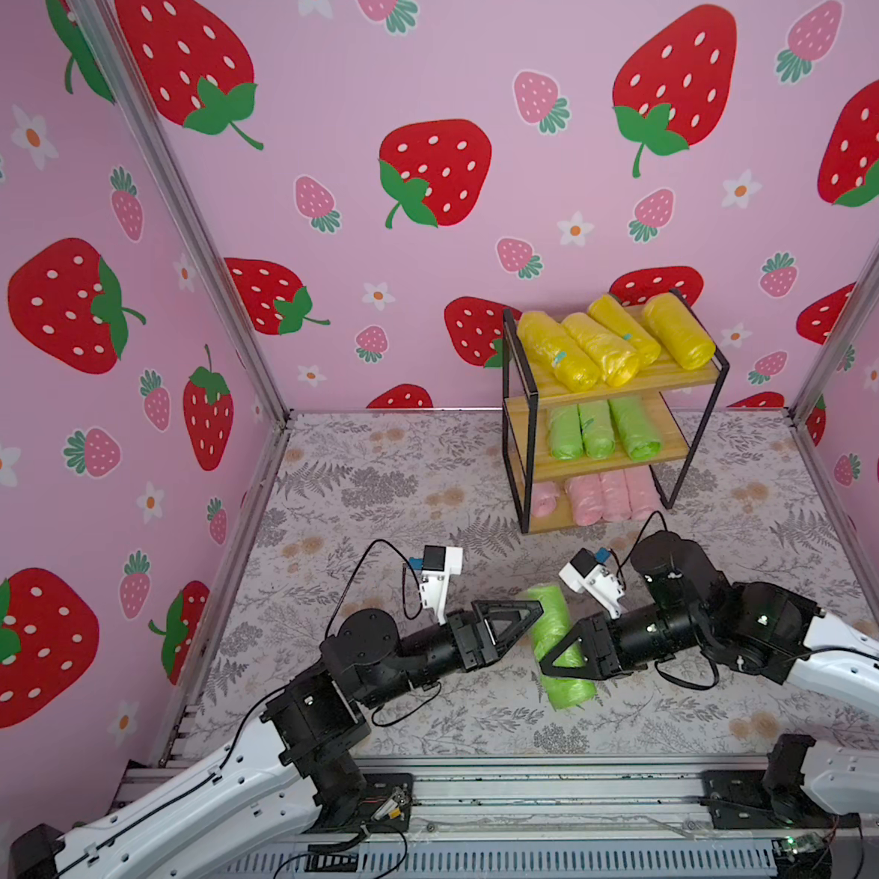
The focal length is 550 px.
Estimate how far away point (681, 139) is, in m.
0.844
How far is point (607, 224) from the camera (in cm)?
94.9
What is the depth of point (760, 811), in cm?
74.0
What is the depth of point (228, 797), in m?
0.485
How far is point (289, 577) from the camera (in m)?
0.978
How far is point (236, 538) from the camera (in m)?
1.083
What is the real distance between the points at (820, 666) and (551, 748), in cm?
45.9
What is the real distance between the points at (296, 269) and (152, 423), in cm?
37.7
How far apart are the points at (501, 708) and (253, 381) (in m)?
0.834
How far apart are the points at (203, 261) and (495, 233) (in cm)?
50.9
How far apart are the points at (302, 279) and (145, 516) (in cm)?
49.4
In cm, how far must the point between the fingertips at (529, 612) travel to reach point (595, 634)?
8.6
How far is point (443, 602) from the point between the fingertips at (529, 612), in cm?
10.6
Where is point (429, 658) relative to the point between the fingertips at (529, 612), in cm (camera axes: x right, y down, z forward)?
-10.8, 3.2, -6.5
